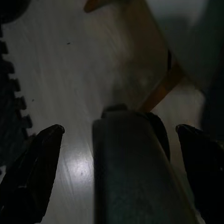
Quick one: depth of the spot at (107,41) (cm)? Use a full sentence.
The distance from the camera to the spot at (107,41) is 51.7 centimeters.
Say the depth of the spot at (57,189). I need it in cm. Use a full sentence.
The depth of the spot at (57,189) is 46.5 centimeters.
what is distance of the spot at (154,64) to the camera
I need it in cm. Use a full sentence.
The photo places the spot at (154,64) at a depth of 51.9 centimeters.
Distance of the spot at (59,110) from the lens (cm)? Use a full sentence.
The range from the camera to the spot at (59,110) is 48.4 centimeters.
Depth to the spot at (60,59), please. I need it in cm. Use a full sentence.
Measured from the camera, the spot at (60,59) is 50.1 centimeters away.
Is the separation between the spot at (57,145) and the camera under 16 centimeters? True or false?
true
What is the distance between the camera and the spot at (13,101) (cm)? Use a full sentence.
The depth of the spot at (13,101) is 46.9 centimeters.
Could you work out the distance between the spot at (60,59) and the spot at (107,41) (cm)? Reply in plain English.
Straight-line distance, the spot at (60,59) to the spot at (107,41): 13.4 centimeters.
